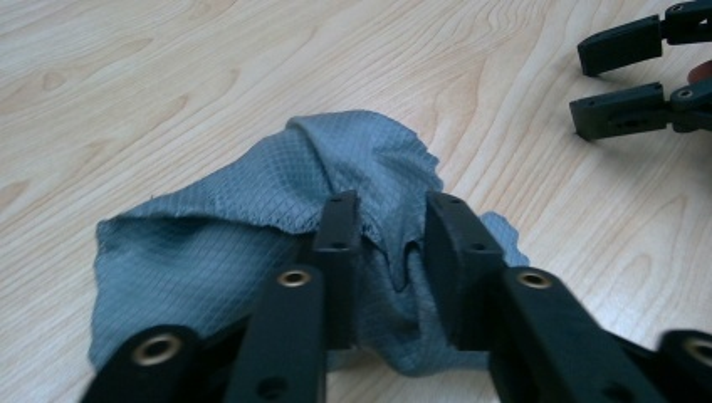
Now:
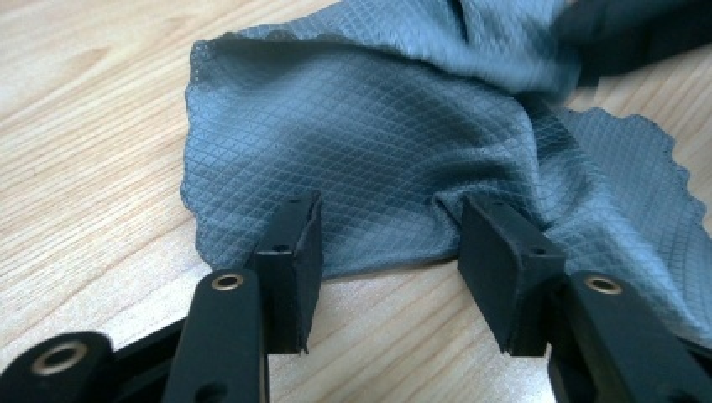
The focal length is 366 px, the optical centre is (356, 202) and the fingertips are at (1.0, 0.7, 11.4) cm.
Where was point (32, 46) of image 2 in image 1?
out of view
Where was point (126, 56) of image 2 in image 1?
[47, 188]
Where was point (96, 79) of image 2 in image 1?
[17, 216]
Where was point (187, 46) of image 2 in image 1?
[107, 173]
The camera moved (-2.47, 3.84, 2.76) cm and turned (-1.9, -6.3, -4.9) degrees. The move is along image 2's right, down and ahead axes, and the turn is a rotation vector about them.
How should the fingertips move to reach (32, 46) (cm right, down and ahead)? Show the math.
Match in image 1: out of view, so can't triangulate
Estimated depth ≈ 15.4 cm
Right of the camera = (x - centre x) * depth / focal length = (32 - 356) * 15.4 / 366 = -13.6 cm
Down from the camera = (y - centre y) * depth / focal length = (46 - 202) * 15.4 / 366 = -6.6 cm
From the fingertips = (right, down, depth) - fingertips = (-13.6, -6.6, 15.4) - (1.0, 0.7, 11.4) = (-14.6, -7.3, 4.0) cm
Between the fingers? no
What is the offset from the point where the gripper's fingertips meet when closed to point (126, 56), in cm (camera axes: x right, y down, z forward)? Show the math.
Match in image 1: (47, 188)
Lens distortion: small
Without the rotation = (47, 188) rotated by (1.9, 6.3, 4.9) degrees = (112, 155)
Shift in y = 155 - 56 = 99 px
Pixels from centre = 155 - 202 = -47 px
Depth = (focal length * move down - pixels from centre * move ahead) / shift = (366 * 3.84 - (-47) * 2.76) / 99 = (1405.44 - (-129.72)) / 99 = 1535.16 / 99 = 15.5 cm
Right of the camera = (x - centre x) * depth / focal length = (126 - 356) * 15.5 / 366 = -9.7 cm
Down from the camera = (y - centre y) * depth / focal length = (56 - 202) * 15.5 / 366 = -6.2 cm
From the fingertips = (right, down, depth) - fingertips = (-9.7, -6.2, 15.5) - (1.0, 0.7, 11.4) = (-10.7, -6.9, 4.1) cm
Between the fingers? no
